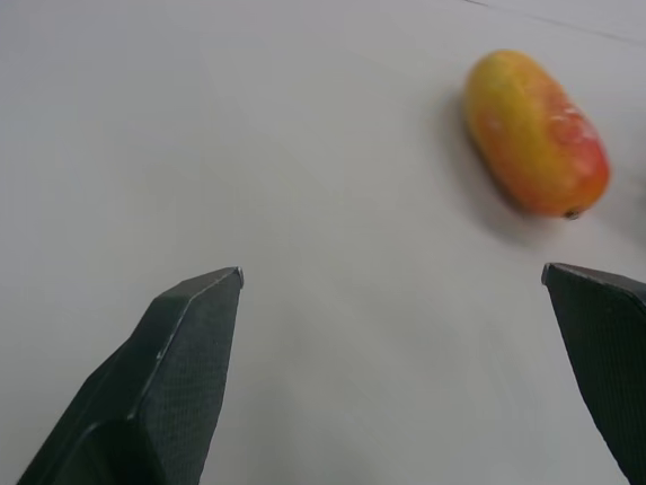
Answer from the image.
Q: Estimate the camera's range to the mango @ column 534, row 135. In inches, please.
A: 8.4 in
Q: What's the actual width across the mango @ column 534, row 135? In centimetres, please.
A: 5.2 cm
